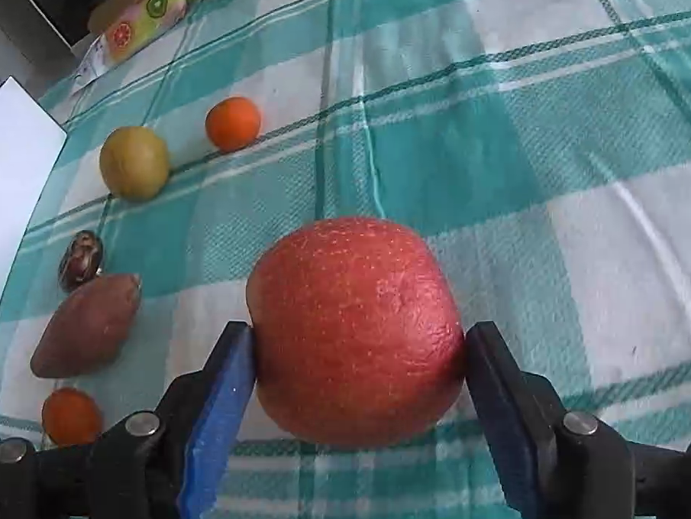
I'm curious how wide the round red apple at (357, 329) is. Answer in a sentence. To fit around the round red apple at (357, 329), the fingers should spread 5.0 cm.
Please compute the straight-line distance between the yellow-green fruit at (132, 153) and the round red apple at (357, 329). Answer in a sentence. The estimated distance from the round red apple at (357, 329) to the yellow-green fruit at (132, 153) is 22.2 cm.
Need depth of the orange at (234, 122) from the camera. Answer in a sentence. Relative to the camera, the orange at (234, 122) sits at a depth of 26.5 cm.
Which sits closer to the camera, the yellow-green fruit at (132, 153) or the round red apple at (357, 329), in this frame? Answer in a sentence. Comparing how far the yellow-green fruit at (132, 153) and the round red apple at (357, 329) are from the camera, the nearer is the round red apple.
